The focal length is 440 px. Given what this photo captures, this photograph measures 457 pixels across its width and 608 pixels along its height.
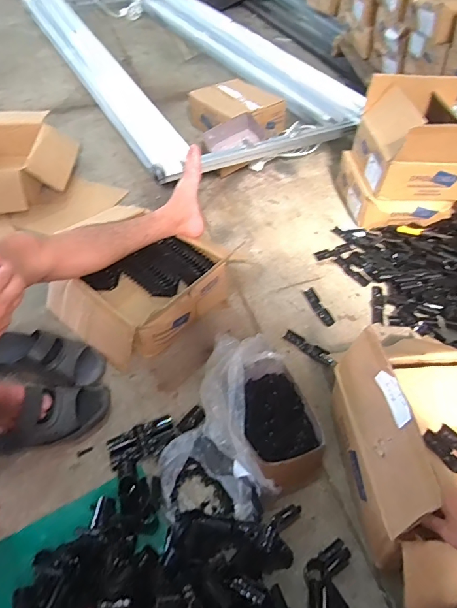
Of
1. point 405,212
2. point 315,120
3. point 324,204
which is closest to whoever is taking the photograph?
point 405,212

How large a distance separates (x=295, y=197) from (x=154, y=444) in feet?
3.067

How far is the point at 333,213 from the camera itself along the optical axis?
1.371 metres

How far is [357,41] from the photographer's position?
188.4 centimetres

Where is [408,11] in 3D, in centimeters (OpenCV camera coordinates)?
(67.8, -110.6, 149.6)

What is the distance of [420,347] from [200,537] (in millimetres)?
580

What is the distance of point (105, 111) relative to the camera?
1.662m

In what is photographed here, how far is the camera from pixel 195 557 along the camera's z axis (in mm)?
720

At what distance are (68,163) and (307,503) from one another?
4.105 feet

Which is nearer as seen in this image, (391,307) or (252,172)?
(391,307)

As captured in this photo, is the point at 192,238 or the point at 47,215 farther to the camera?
the point at 47,215

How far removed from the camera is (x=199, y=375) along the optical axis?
3.322ft

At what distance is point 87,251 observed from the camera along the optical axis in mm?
1018

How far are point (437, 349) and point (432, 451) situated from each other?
0.734 ft

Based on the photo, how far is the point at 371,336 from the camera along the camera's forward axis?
771 millimetres

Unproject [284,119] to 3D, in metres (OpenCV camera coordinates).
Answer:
(0.230, -0.766, 1.719)

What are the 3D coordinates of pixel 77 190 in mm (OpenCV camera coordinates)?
(-490, -374, 1406)

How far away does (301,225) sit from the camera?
136.4 centimetres

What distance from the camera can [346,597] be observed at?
748 millimetres

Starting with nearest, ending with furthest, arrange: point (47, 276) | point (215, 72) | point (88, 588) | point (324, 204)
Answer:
point (88, 588) → point (47, 276) → point (324, 204) → point (215, 72)

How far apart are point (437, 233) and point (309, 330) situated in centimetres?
53.0

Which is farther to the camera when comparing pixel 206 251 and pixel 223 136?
pixel 223 136

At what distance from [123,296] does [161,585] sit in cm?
58.1
